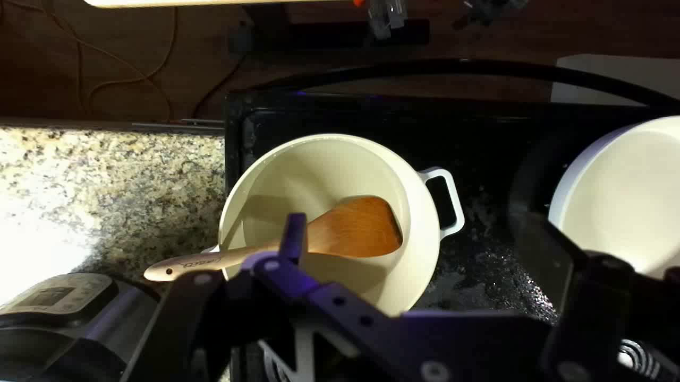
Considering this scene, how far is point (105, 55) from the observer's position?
1.374 m

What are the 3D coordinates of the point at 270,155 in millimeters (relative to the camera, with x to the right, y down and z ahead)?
(-77, -39, 417)

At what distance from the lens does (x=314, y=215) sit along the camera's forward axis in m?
0.530

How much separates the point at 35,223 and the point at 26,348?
10.01 inches

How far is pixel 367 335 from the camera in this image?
0.265ft

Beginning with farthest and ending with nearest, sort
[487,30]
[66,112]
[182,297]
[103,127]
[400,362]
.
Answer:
[66,112] → [487,30] → [103,127] → [182,297] → [400,362]

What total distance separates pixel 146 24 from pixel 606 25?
1.551m

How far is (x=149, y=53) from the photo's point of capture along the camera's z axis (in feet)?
4.513

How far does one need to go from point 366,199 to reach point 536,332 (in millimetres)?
429

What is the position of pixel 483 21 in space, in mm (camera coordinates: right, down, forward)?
(198, -240, 549)

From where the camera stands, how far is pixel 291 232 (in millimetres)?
138

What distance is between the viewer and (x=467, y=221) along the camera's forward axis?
1.849ft

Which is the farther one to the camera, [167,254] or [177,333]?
[167,254]

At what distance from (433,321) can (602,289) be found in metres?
0.043

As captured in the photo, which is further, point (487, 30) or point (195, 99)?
point (195, 99)

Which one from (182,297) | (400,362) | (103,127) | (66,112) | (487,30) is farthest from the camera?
(66,112)

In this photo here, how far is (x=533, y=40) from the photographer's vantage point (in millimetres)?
1279

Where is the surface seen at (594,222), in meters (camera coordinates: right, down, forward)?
(0.344, 0.041, 0.534)

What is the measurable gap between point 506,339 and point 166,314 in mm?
80

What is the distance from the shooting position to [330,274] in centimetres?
53.9

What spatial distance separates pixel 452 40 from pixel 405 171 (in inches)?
38.32

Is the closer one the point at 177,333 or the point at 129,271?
the point at 177,333

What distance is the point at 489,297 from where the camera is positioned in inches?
23.18
